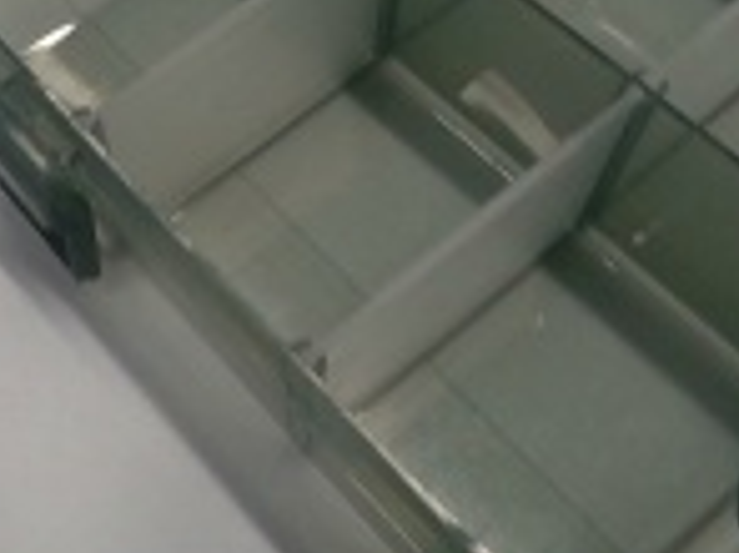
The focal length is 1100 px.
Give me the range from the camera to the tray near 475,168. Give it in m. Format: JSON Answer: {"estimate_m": 0.203}
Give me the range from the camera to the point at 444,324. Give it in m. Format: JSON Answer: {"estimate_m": 0.181}
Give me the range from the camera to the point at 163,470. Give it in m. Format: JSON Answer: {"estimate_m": 0.177}
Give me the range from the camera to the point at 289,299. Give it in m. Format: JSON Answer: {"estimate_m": 0.190}
